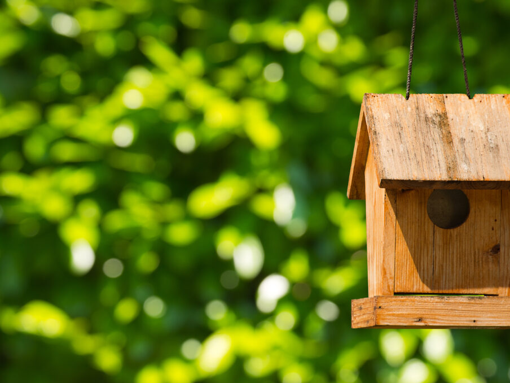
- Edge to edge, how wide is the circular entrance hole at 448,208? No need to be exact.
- 0.04 m
